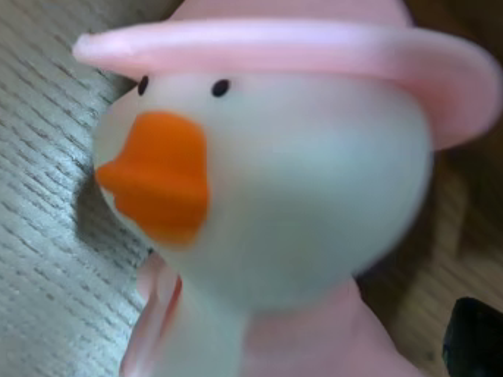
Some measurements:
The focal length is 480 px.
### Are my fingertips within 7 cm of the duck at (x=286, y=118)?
Yes.

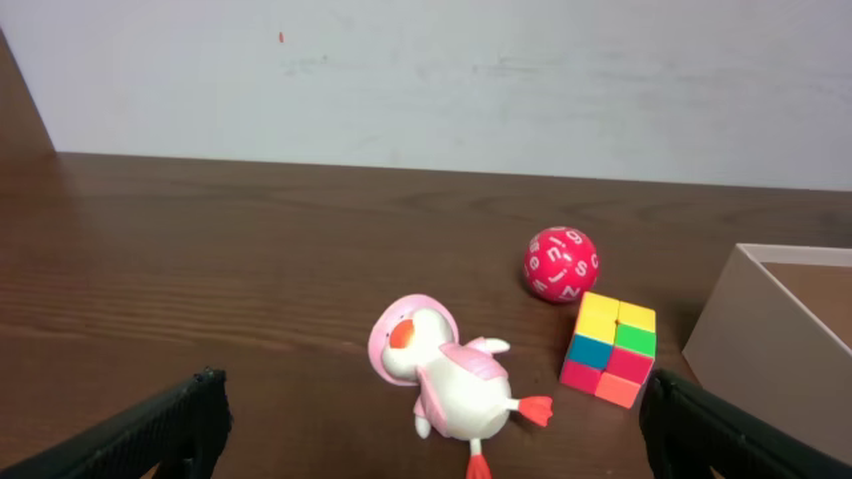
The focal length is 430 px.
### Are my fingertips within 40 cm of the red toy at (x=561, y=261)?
Yes.

